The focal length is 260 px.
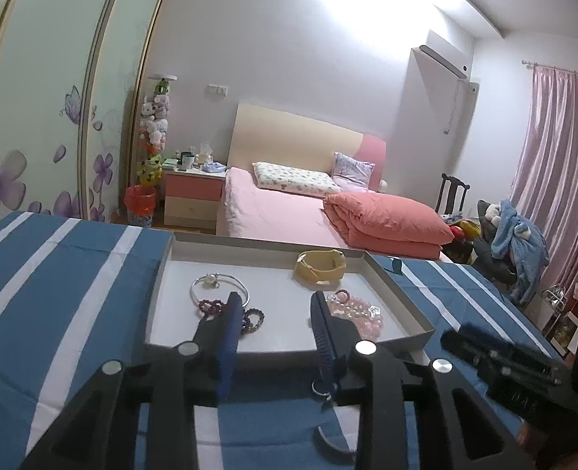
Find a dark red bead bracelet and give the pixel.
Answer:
(252, 318)

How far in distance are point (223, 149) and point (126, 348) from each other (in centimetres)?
213.0

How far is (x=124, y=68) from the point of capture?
4.158ft

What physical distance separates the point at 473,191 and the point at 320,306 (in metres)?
3.14

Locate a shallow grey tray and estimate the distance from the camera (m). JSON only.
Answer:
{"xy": [400, 298], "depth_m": 0.354}

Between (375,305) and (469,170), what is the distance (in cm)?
302.8

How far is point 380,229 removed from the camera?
1.26 meters

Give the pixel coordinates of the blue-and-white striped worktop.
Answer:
(45, 281)

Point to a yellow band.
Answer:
(320, 266)

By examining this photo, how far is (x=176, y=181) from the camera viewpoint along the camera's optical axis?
1804 millimetres

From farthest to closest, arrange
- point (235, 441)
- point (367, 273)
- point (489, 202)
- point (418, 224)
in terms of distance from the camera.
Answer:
point (489, 202)
point (418, 224)
point (367, 273)
point (235, 441)

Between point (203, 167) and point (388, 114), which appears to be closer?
point (203, 167)

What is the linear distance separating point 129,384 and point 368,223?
1.27 metres

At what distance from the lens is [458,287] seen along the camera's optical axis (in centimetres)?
48.9

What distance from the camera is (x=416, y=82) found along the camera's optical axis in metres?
2.21

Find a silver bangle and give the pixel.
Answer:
[213,282]

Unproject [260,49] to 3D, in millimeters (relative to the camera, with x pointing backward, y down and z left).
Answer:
(-1792, -1576, 221)

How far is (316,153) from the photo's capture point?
2.24 m

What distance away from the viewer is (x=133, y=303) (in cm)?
24.8

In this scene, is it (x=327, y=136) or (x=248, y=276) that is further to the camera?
(x=327, y=136)

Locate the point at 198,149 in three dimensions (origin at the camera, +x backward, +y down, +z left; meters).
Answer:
(-2.049, -0.731, 0.773)

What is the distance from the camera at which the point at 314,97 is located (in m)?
2.09
